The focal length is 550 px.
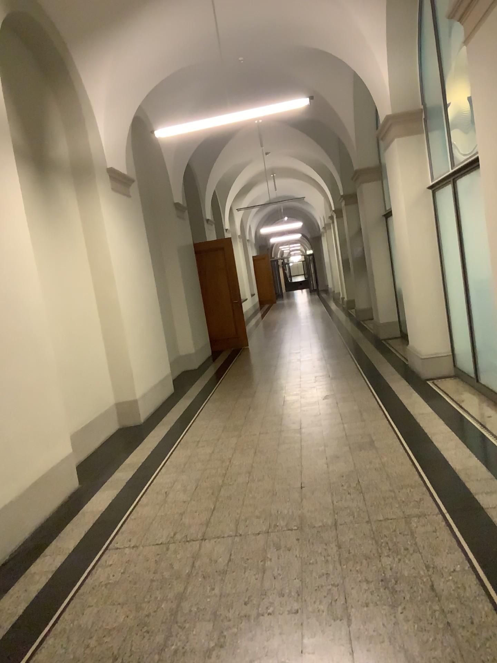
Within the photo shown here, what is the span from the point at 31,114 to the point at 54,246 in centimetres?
112

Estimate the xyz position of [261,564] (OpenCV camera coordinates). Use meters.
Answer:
(0.06, 1.24, 2.91)

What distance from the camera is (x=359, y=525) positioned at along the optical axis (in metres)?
3.17

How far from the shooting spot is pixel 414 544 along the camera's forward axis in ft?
9.49

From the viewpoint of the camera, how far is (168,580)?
9.51ft

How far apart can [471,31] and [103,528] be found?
3983mm

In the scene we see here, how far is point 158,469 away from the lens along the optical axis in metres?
4.63

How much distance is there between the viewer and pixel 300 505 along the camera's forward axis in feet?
11.7

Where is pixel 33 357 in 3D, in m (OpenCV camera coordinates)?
(-1.64, 0.21, 4.19)

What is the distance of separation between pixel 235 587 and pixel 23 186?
3.36 metres

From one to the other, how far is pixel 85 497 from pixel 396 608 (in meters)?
2.66

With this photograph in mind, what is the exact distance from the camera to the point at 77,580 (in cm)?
306

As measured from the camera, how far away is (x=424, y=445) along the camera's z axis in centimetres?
427

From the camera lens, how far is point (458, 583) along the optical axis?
98.7 inches

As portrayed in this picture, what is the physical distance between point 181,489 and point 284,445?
3.42 feet

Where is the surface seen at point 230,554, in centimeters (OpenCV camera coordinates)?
(-11, 125, 306)

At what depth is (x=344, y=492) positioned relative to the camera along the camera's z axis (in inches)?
144
